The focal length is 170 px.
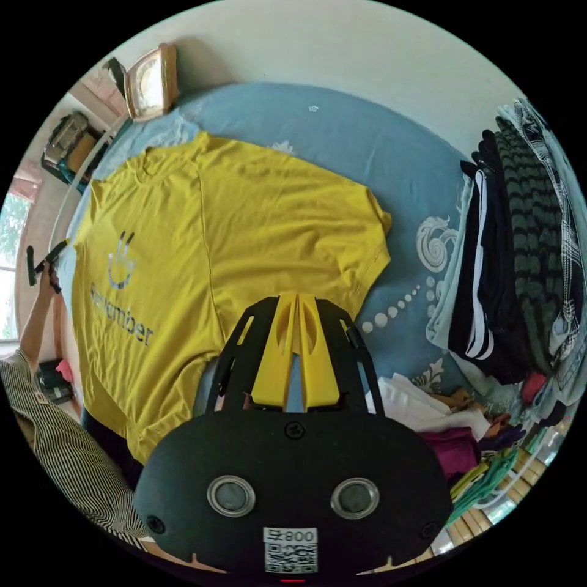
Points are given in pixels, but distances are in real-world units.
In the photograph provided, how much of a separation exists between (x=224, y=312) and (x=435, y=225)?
0.347 metres

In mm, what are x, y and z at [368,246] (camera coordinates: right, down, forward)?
(91, -64, 196)

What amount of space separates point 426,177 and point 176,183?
1.524 feet

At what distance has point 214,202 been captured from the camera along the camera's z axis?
8.80 inches

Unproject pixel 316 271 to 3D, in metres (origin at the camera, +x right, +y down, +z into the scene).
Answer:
(0.027, -0.034, 0.217)

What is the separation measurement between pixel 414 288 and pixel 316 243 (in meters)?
0.154

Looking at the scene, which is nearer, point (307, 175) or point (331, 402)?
point (331, 402)

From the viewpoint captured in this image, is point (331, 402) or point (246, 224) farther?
point (246, 224)

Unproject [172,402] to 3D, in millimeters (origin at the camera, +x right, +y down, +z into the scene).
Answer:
(-212, 179, 217)

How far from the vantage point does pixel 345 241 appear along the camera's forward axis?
0.206 m

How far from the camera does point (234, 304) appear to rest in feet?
0.709

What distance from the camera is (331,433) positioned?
0.143ft

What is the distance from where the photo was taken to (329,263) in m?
0.216

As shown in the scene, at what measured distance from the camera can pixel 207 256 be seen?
8.73 inches

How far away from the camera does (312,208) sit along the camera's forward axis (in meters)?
0.214

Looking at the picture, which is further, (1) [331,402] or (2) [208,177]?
(2) [208,177]

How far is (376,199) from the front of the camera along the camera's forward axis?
215 millimetres

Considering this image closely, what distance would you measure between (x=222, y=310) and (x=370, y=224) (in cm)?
22.5

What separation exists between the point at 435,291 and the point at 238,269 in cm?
28.6

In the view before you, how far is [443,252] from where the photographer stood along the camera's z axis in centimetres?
20.4

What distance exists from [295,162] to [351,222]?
0.136 meters
